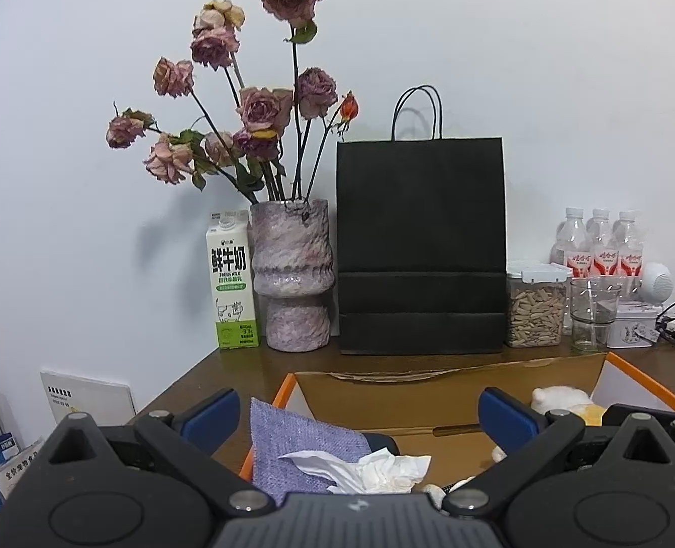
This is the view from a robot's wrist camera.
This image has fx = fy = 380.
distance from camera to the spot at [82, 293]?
approx. 812 mm
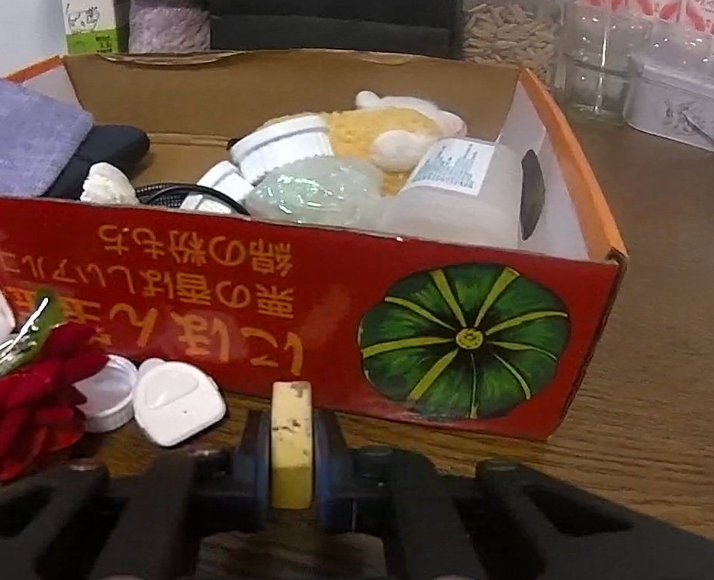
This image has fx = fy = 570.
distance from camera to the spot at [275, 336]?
approx. 168 mm
